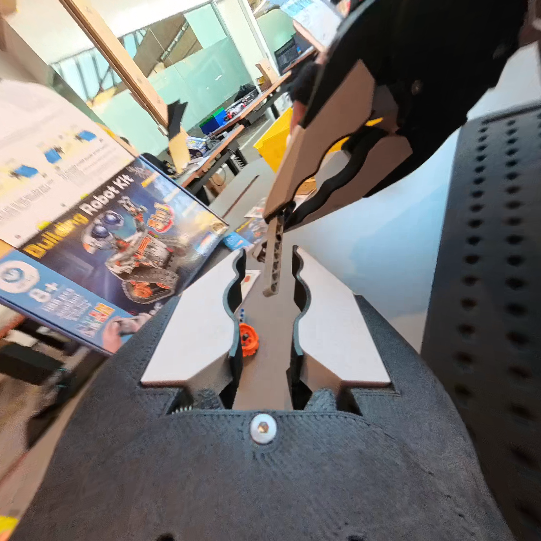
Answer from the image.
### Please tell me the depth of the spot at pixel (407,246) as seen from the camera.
252 millimeters.

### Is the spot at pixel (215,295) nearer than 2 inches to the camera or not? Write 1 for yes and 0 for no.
0

